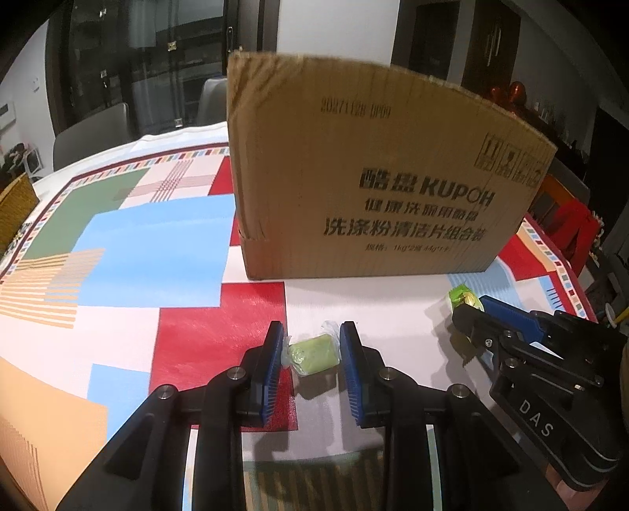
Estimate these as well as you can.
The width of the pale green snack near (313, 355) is 2.2 cm.
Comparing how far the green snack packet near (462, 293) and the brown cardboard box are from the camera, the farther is the green snack packet.
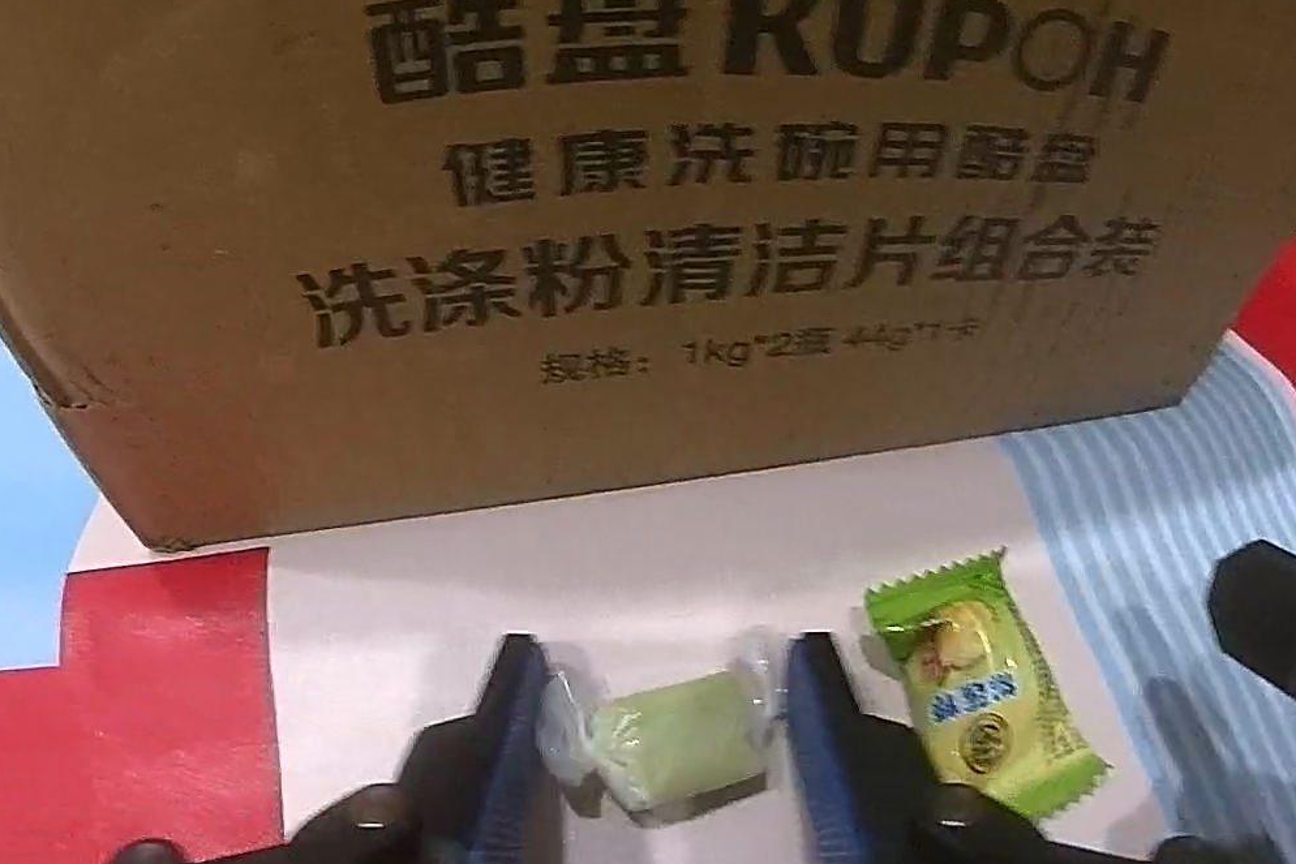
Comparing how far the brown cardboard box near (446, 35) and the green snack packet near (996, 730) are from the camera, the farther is the green snack packet.
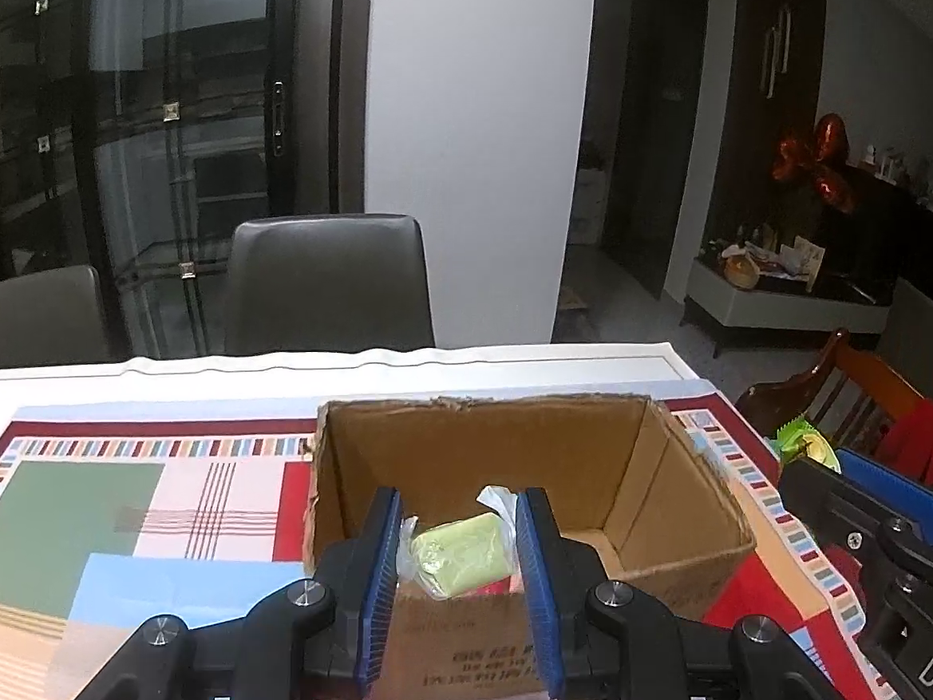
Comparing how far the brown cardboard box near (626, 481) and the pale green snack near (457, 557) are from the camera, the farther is the brown cardboard box.
